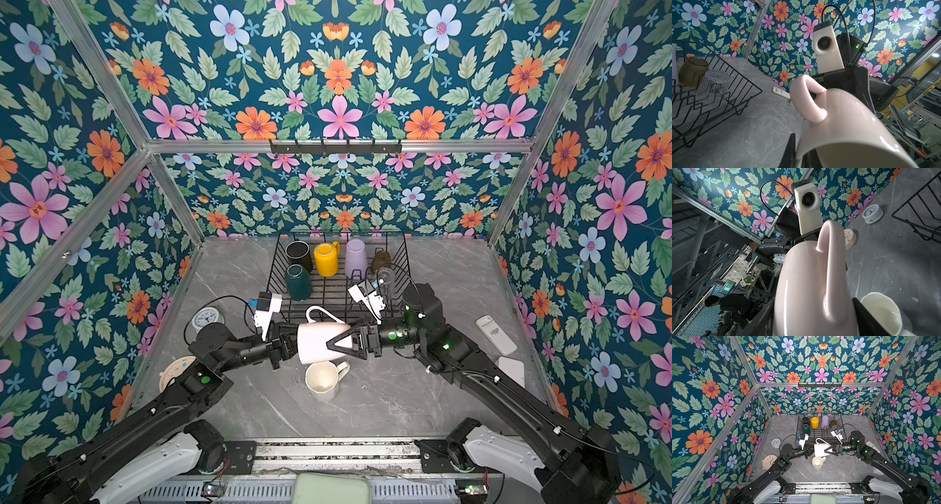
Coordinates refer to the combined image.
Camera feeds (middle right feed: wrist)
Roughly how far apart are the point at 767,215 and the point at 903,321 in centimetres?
75.0

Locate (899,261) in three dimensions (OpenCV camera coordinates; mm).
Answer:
(293, 41, 319)

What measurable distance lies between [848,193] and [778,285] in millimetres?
700

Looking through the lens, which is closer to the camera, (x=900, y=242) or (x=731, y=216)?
(x=900, y=242)

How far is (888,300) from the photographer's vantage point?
21.0cm

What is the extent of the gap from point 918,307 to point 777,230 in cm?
41.2

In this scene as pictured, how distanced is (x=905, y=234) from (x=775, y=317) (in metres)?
0.47

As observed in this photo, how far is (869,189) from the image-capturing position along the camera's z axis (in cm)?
61.5

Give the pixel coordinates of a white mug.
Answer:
(883, 312)

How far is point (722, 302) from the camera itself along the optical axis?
208.1cm

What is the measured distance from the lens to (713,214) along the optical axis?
1.913 feet

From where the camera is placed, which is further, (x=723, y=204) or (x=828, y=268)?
(x=723, y=204)

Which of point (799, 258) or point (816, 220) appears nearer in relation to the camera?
point (799, 258)

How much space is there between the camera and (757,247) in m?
0.42

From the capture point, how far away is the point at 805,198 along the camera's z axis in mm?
148

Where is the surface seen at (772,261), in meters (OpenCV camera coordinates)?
(-0.202, 0.061, 0.472)

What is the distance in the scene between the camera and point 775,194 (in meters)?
0.58

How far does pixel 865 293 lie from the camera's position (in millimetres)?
352
